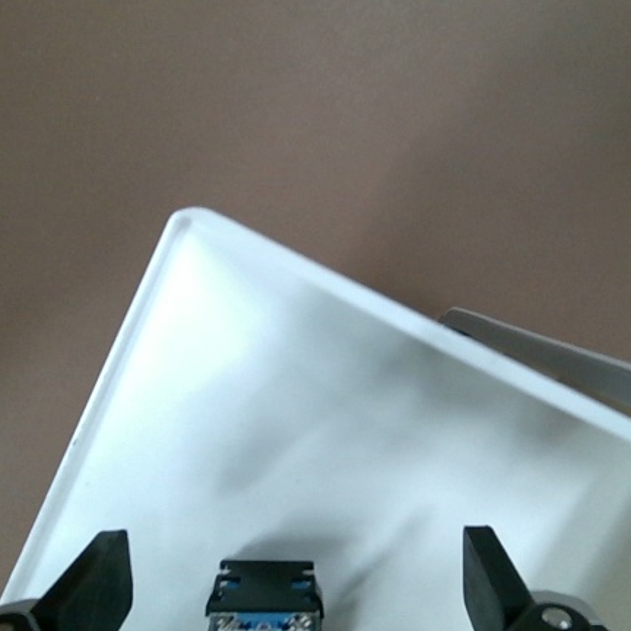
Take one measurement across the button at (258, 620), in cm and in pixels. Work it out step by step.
Physical size ≈ 3.6 cm
Edges: (208, 620), (322, 620)
Size in the image = 322 − 208 = 114 px
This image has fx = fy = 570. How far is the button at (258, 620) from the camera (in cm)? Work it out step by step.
Depth = focal length × physical size / size in the image = 570 × 3.6 / 114 = 18.0 cm
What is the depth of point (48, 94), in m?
0.354
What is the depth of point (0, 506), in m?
0.394
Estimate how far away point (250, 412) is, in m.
0.183
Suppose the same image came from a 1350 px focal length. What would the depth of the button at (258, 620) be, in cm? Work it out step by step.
Depth = focal length × physical size / size in the image = 1350 × 3.6 / 114 = 42.6 cm
